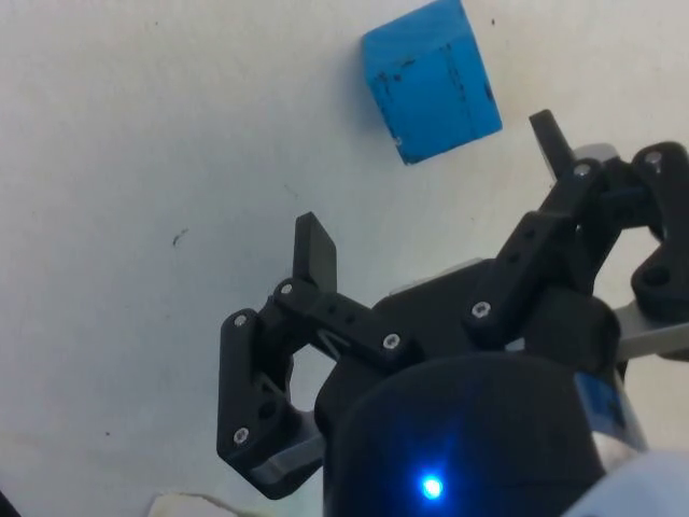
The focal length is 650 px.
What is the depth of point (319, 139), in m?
0.36
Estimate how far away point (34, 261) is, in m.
0.42
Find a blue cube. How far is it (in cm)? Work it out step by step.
Location: (433, 79)
Edges: (374, 101), (481, 60)
Size in pixels = sqrt((481 - 374)**2 + (101 - 60)**2) = 115 px
Actual size ~ 4.9 cm
Distance = focal length * actual size / size in pixels = 650 * 4.9 / 115 = 27.7 cm
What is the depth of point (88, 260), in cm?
41.6
